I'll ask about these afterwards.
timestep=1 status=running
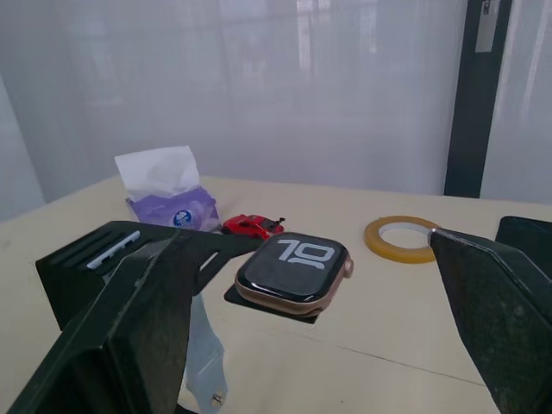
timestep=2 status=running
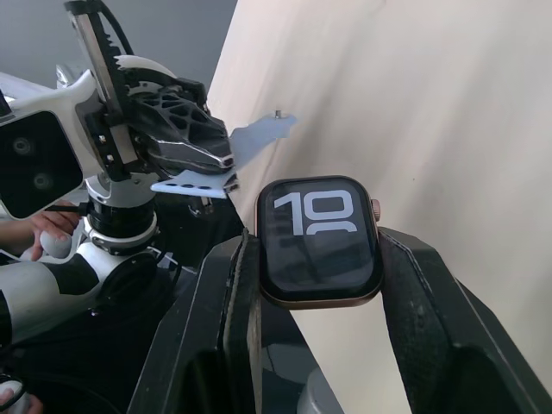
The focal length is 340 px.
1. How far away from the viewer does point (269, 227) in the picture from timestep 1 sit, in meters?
0.503 metres
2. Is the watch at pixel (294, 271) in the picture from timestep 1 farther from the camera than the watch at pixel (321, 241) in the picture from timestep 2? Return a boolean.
true
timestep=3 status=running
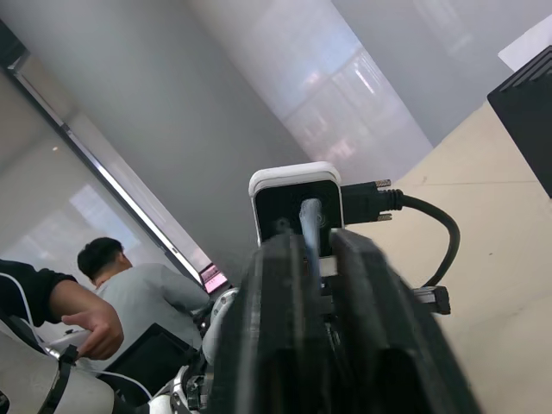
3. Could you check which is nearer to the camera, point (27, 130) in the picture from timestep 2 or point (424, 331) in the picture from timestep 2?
point (424, 331) in the picture from timestep 2
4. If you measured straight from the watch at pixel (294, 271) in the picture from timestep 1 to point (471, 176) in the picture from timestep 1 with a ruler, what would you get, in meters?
0.712 metres
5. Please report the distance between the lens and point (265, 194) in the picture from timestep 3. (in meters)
0.168 metres
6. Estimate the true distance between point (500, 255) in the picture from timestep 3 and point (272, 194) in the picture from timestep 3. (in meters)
0.282 metres
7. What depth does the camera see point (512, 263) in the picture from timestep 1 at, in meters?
0.070 metres
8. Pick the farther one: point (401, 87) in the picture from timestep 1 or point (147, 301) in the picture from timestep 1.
point (401, 87) in the picture from timestep 1
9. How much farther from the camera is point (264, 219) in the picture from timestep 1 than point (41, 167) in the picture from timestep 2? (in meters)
0.360 metres
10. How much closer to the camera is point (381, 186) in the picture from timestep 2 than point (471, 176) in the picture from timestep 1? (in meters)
0.501 metres
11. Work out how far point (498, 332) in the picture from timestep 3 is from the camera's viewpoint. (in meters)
0.261 metres
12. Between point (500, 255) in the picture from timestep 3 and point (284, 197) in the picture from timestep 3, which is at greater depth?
point (500, 255) in the picture from timestep 3
